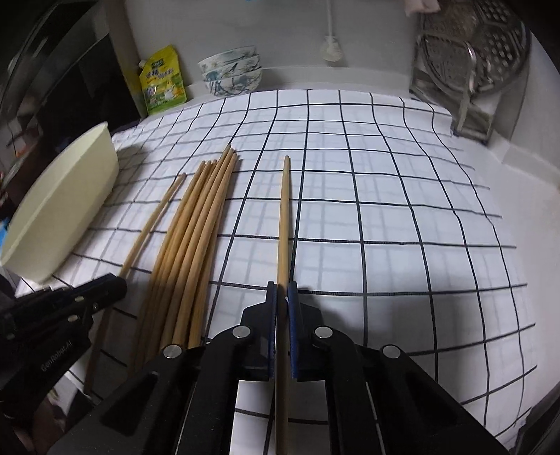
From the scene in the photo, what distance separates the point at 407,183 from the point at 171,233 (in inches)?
8.48

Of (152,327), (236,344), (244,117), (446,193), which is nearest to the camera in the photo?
(236,344)

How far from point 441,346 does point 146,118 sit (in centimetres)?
69.1

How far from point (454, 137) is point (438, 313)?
0.283 metres

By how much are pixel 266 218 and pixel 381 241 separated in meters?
0.089

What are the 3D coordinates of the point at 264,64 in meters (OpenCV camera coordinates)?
(-0.034, -0.374, 0.397)

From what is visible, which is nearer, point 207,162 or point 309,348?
point 309,348

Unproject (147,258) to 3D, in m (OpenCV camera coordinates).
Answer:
(-0.112, 0.025, 0.159)

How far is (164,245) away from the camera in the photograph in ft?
0.518

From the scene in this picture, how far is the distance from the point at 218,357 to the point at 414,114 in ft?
1.147

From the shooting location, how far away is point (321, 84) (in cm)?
40.1

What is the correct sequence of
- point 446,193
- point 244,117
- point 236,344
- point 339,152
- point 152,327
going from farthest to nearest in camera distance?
point 244,117 → point 339,152 → point 446,193 → point 152,327 → point 236,344

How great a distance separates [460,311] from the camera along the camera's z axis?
0.101 metres

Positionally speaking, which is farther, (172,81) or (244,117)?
(172,81)

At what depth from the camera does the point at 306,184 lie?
7.46 inches

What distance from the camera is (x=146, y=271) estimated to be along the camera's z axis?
151 millimetres

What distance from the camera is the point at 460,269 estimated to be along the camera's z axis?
0.118 meters

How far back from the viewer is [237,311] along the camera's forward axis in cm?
12.6

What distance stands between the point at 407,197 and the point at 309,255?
0.347 ft

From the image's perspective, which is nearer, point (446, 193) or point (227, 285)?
point (227, 285)

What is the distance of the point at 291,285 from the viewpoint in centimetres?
11.4

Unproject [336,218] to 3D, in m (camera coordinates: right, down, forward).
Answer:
(0.043, -0.007, 0.162)

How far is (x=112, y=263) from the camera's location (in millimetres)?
160
